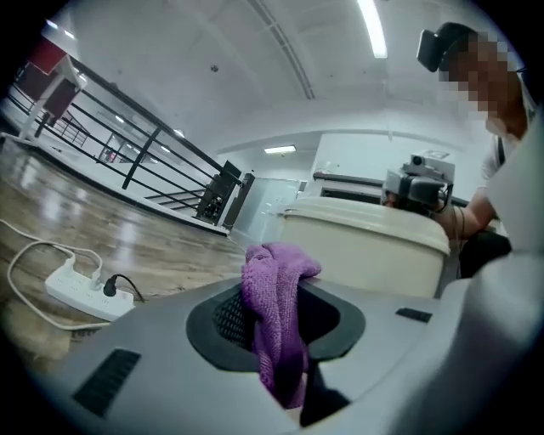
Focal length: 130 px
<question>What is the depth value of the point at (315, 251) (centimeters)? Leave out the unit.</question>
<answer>16.6</answer>
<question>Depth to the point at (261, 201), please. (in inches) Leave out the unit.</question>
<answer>180.5</answer>
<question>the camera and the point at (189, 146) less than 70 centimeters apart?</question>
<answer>Nope</answer>
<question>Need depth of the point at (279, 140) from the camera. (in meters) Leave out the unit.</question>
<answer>2.431</answer>
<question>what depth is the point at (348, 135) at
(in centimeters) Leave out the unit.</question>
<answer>157.9</answer>
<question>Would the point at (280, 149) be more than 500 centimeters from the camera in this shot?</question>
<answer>Nope</answer>
